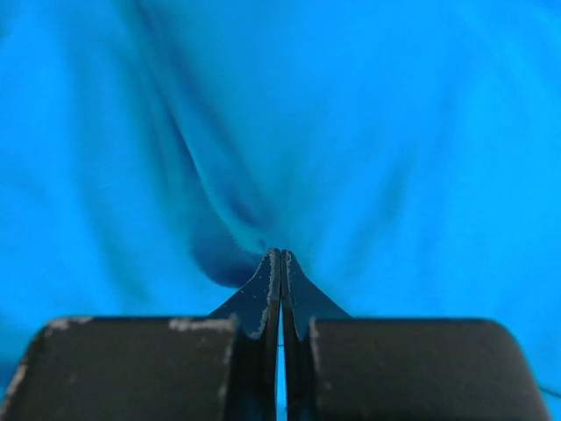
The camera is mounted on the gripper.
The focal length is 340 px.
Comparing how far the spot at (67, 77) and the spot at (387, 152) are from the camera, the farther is the spot at (387, 152).
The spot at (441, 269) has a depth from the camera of 19.0 centimeters.
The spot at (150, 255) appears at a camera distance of 14.9 centimeters.
